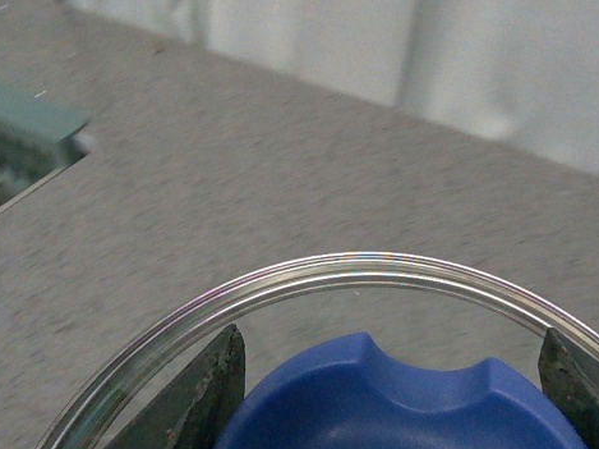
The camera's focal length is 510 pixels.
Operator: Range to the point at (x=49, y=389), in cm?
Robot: 24.0 cm
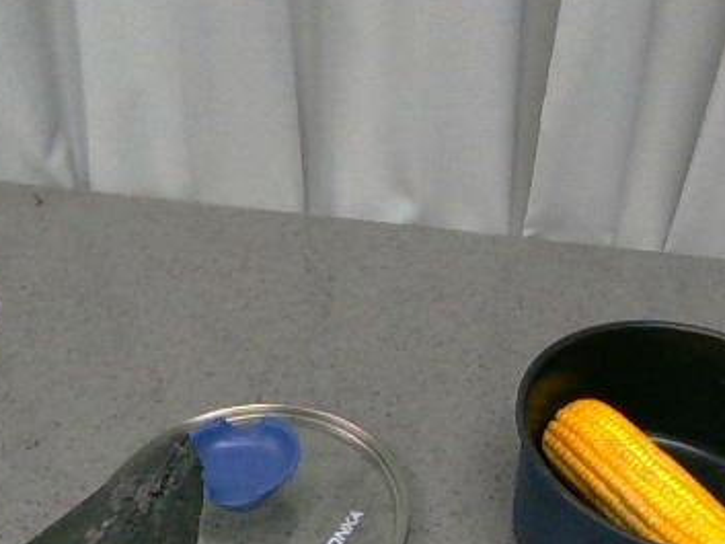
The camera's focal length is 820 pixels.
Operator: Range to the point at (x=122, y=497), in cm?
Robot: 8.5 cm
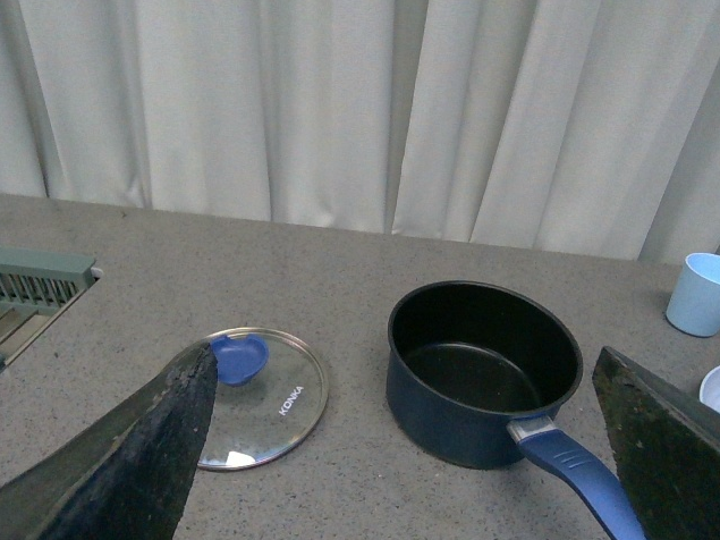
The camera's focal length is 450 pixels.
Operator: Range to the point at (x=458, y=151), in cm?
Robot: 64.9 cm
